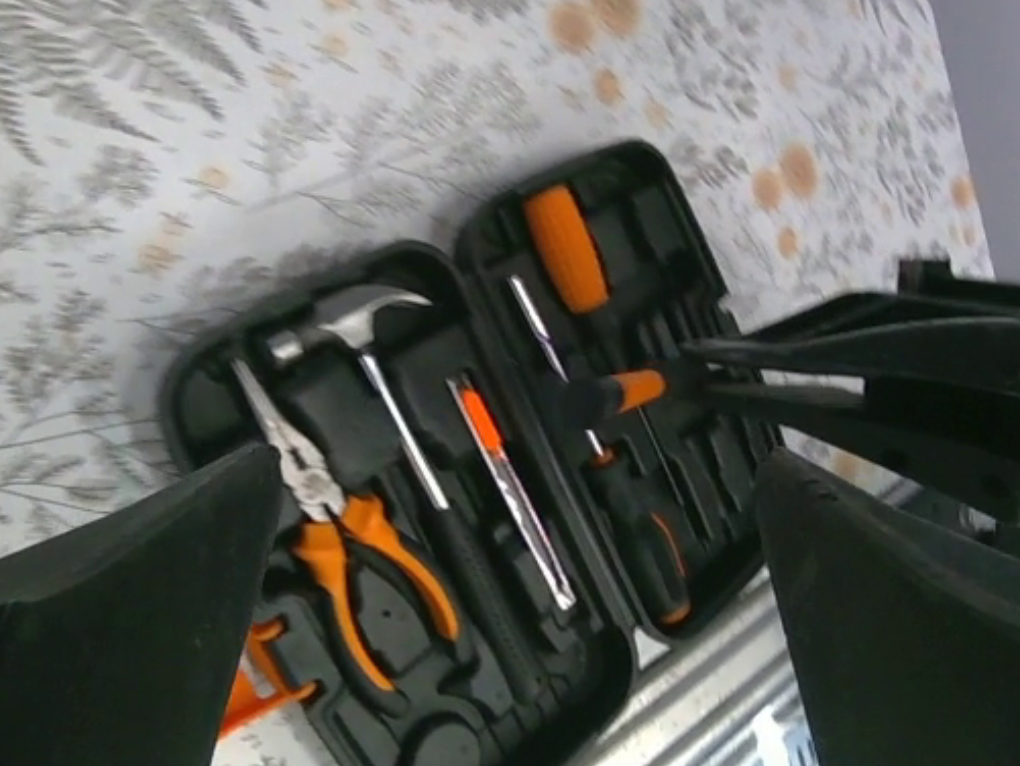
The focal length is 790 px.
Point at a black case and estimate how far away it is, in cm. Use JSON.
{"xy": [666, 286], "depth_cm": 45.8}
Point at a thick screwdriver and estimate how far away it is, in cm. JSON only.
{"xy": [644, 536], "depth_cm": 40.3}
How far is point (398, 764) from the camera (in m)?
0.33
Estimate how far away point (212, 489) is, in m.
0.12
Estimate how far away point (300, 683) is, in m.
0.30
